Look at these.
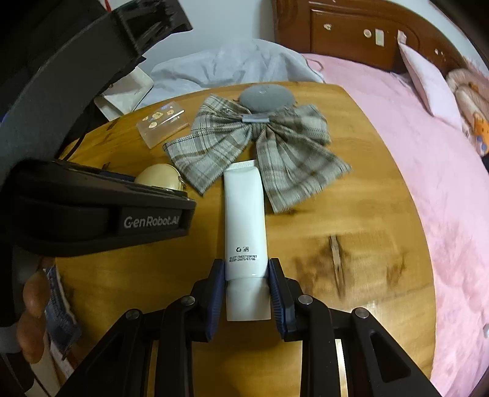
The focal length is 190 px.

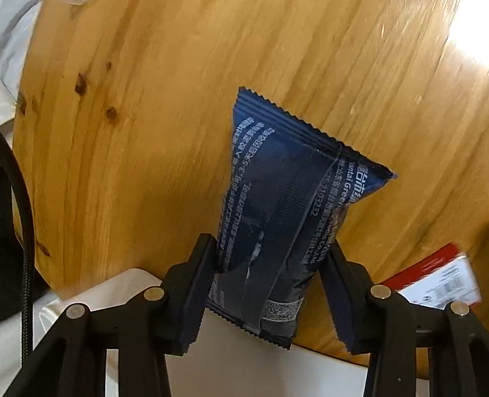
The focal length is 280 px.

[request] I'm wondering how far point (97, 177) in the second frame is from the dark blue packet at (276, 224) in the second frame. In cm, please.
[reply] about 16.6 cm
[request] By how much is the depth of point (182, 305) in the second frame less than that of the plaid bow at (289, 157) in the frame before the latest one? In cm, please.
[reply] 6.8 cm
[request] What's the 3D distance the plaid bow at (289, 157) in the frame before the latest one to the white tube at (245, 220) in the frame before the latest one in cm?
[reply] about 6.5 cm
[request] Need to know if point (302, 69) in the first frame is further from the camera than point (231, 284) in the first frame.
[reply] yes
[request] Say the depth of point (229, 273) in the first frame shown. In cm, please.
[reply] about 11.2 cm
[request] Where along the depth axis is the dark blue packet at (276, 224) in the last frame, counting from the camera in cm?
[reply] about 9.9 cm
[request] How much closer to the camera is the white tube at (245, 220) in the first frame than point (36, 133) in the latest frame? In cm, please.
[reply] 10.2 cm
